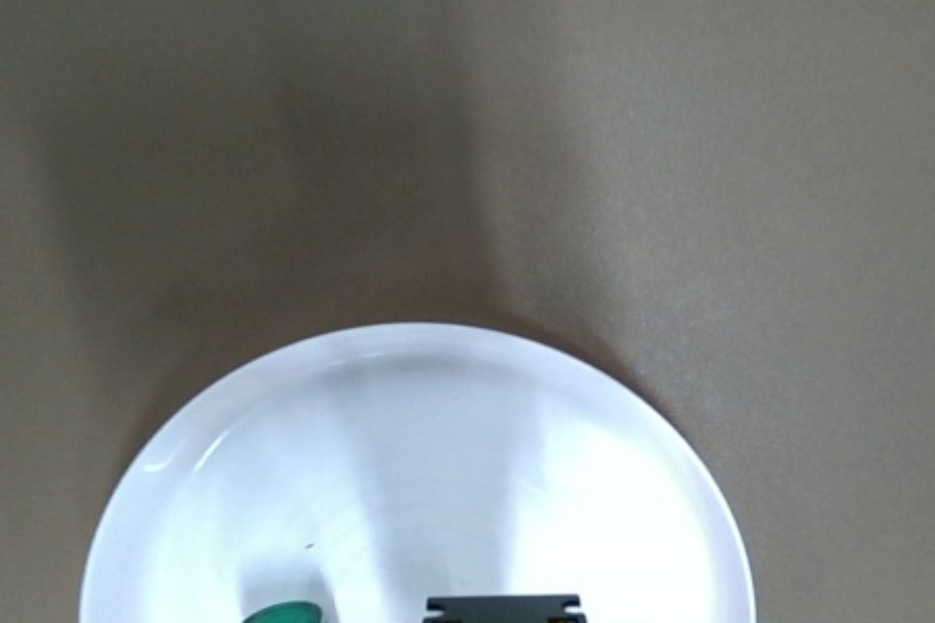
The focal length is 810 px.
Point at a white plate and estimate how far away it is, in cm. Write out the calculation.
Location: (393, 466)
Edges: (88, 566), (725, 508)
Span in the image = √((725 − 88)² + (566 − 508)²) = 640 px
Real span ≈ 17.1 cm
Distance from the camera = focal length × real span ÷ span in the image = 810 × 17.1 ÷ 640 = 21.6 cm
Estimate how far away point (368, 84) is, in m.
0.204
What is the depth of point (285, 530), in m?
0.224
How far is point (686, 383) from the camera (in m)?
0.227
